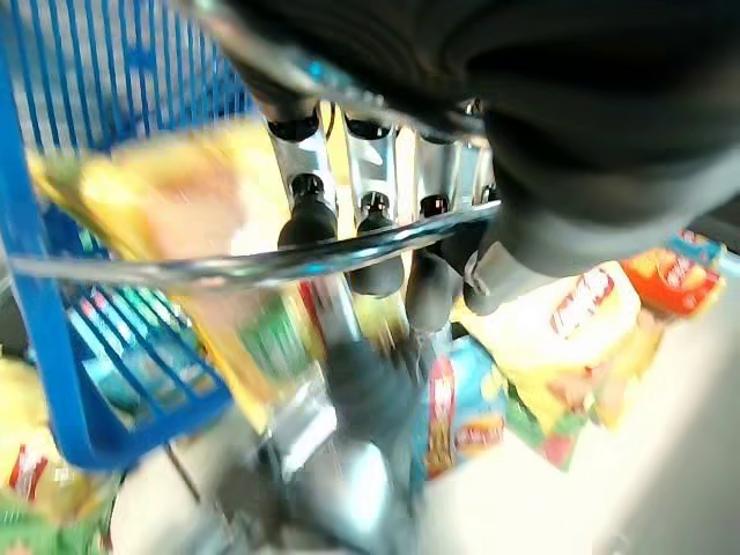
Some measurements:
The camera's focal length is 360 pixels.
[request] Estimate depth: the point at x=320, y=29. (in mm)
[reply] 62 millimetres.
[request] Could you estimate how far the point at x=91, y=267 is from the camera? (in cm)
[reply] 10.9 centimetres.
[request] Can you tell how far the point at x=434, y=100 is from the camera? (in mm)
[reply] 78 millimetres.
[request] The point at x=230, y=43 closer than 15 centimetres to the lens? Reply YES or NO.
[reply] YES.
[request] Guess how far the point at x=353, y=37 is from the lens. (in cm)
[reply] 6.3 centimetres.
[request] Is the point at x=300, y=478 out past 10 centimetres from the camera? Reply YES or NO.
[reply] YES.
